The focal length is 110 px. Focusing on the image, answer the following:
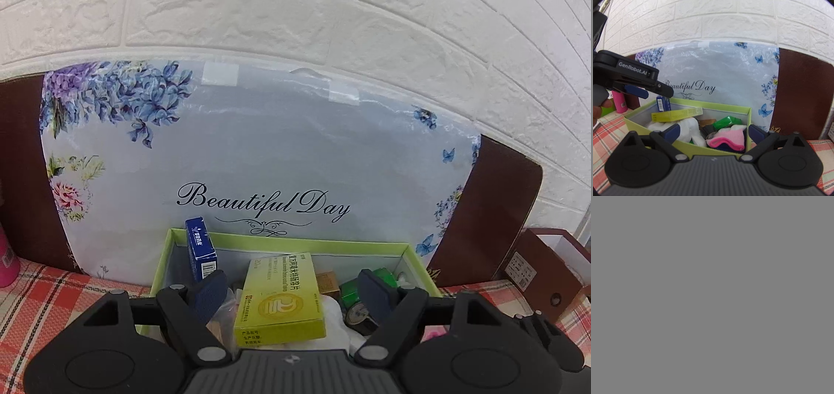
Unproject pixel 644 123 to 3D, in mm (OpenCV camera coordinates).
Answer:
(-196, 70, 267)

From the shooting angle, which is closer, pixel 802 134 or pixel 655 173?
pixel 655 173

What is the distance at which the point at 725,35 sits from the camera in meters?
0.261

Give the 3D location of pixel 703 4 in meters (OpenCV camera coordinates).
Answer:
(-0.031, -0.276, 0.242)

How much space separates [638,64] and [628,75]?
0.050 feet

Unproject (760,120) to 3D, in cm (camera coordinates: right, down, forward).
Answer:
(12.5, 6.1, 27.7)

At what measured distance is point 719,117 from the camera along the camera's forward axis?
0.978ft

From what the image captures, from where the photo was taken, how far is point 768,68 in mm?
234

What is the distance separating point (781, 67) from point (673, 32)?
0.328m

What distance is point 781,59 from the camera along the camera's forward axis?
0.721ft

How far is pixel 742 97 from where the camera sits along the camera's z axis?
0.273m

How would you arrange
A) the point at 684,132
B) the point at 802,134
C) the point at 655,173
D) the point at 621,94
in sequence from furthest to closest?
1. the point at 621,94
2. the point at 802,134
3. the point at 684,132
4. the point at 655,173

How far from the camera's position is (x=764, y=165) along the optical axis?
47 mm

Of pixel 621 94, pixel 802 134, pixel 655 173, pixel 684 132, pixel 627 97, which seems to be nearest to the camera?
pixel 655 173

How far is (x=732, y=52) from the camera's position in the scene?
248 millimetres

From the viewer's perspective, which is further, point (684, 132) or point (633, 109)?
point (633, 109)

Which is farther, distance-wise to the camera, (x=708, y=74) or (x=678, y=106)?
(x=678, y=106)

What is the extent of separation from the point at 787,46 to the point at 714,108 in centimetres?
25.6

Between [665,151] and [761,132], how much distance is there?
8.7cm

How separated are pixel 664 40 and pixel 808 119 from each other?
0.513m

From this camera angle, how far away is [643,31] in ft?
1.061

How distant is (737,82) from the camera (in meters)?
0.266

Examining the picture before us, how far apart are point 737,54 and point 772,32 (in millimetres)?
120
